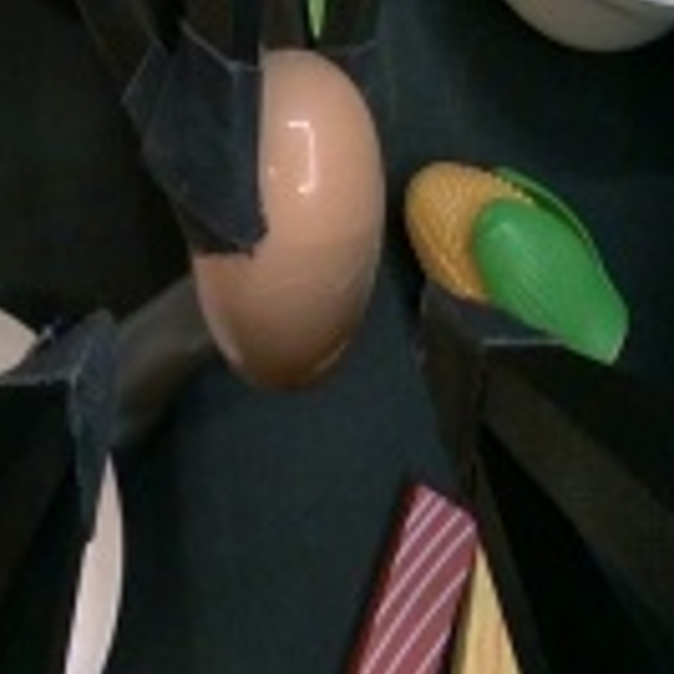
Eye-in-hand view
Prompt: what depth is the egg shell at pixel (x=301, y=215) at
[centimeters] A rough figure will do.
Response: about 15 centimeters

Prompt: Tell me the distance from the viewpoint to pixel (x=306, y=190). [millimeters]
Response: about 149 millimeters

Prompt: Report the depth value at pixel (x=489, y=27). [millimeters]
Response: about 330 millimeters

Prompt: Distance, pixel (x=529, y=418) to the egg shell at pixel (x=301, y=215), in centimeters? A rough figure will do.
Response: about 6 centimeters

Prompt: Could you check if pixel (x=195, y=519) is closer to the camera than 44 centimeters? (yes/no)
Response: yes

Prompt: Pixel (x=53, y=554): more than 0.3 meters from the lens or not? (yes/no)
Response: no

